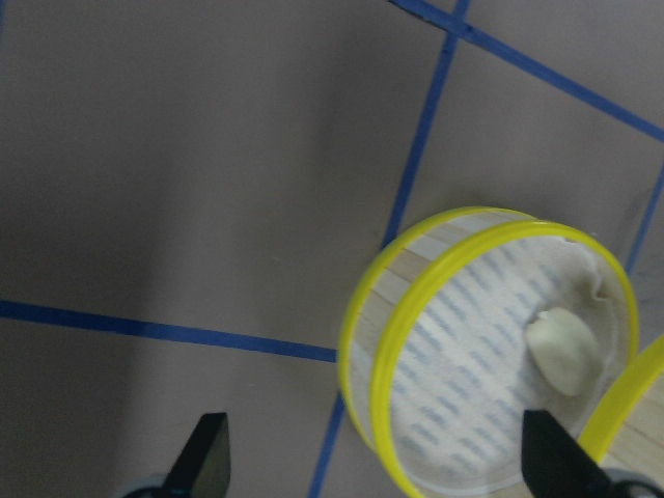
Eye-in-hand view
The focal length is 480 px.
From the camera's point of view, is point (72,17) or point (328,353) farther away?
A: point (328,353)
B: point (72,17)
A: point (328,353)

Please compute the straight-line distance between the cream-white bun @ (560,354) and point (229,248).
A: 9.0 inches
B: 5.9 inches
A: 9.0 inches

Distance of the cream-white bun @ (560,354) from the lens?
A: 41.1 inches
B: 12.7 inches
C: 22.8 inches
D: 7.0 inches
B: 12.7 inches

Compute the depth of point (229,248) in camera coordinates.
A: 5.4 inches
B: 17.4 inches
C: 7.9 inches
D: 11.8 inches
D: 11.8 inches

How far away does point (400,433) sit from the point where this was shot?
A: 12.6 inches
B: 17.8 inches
A: 12.6 inches

